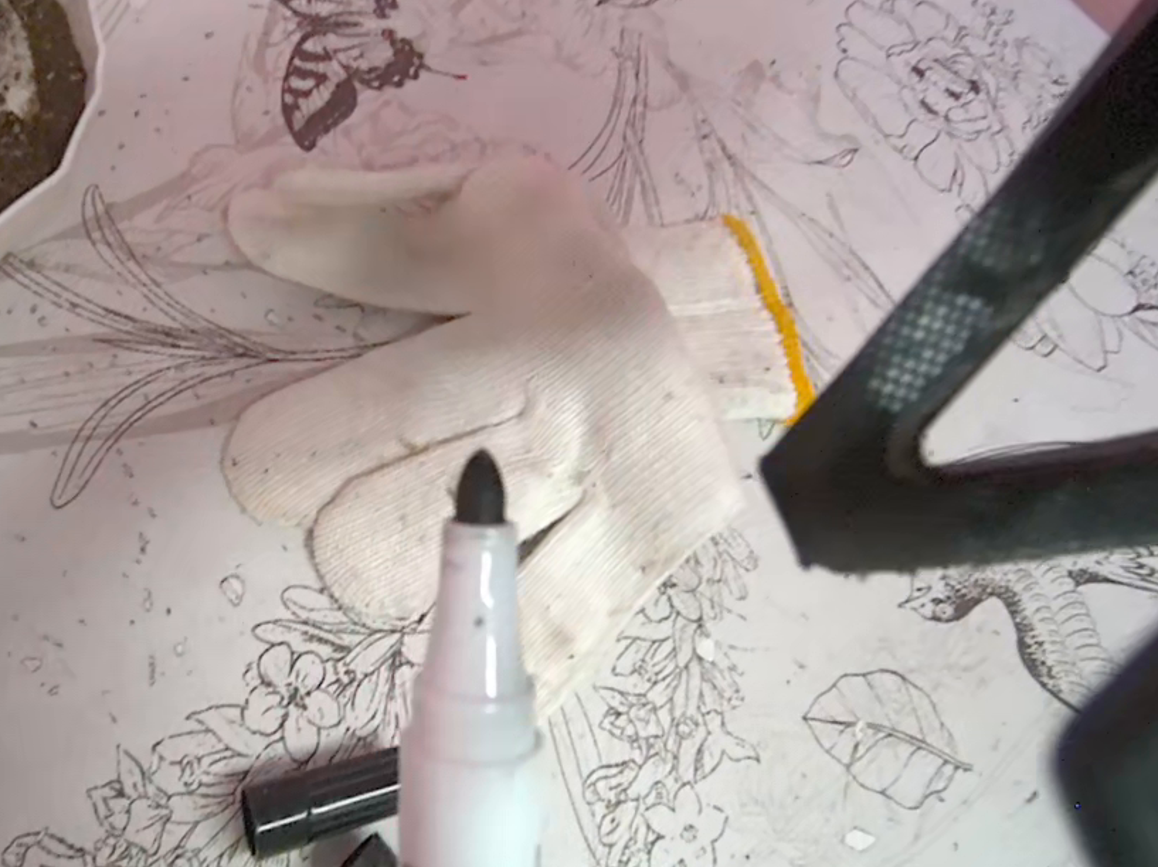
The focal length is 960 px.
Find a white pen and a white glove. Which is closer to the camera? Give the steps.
White pen: at (472, 794), depth ~ 8.4 cm
White glove: at (557, 380), depth ~ 24.9 cm
Compare the depths: 8.4 < 24.9
Answer: white pen
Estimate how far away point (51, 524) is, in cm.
20.9
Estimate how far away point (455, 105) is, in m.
0.306
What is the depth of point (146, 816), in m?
0.190
